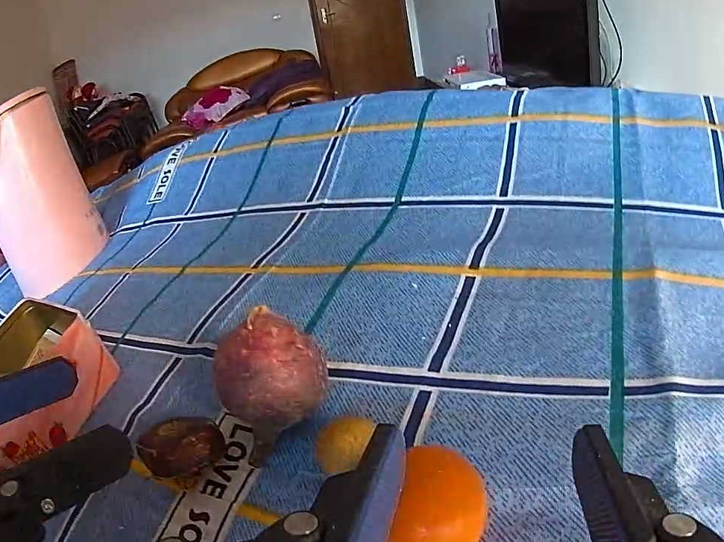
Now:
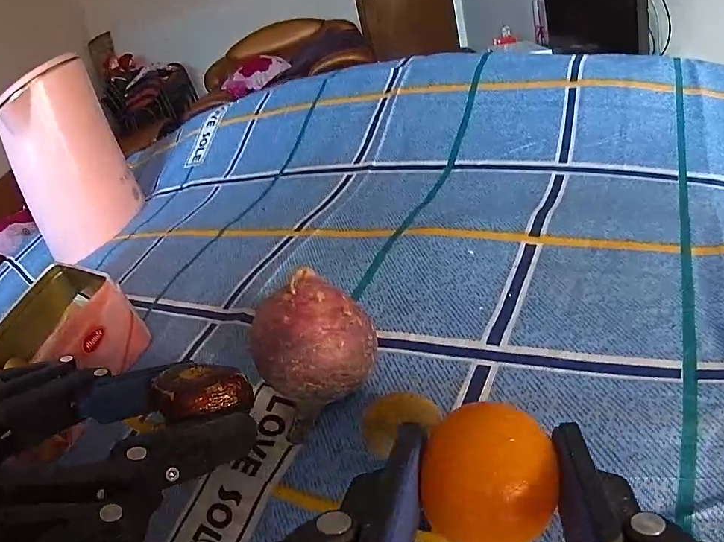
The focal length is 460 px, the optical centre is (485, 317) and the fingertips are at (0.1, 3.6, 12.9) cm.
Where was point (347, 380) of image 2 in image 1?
[300, 407]
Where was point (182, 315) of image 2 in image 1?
[148, 349]
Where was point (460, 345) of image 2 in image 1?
[404, 373]
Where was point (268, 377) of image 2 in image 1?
[229, 406]
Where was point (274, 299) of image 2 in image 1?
[234, 334]
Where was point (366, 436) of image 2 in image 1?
[320, 458]
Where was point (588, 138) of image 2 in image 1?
[527, 171]
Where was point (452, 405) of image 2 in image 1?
[397, 427]
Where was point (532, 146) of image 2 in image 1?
[474, 181]
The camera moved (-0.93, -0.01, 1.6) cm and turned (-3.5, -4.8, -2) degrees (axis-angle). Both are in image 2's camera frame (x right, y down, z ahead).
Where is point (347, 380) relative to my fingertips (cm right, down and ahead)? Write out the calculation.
Same point in image 1: (300, 407)
Lens distortion: too large to triangulate
Depth by eye ≈ 15.4 cm
Right of the camera ≈ -4.8 cm
Down from the camera ≈ 2.2 cm
From the fingertips = (right, down, depth) − fingertips = (-4.8, 2.2, 15.4) − (0.1, 3.6, 12.9) = (-4.9, -1.4, 2.5) cm
Between the fingers? no
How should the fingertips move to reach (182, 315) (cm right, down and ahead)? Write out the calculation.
Same point in image 1: (148, 349)
Lens distortion: too large to triangulate
Depth by eye ≈ 23.1 cm
Right of the camera ≈ -18.2 cm
Down from the camera ≈ -0.2 cm
From the fingertips = (right, down, depth) − fingertips = (-18.2, -0.2, 23.1) − (0.1, 3.6, 12.9) = (-18.3, -3.8, 10.2) cm
Between the fingers? no
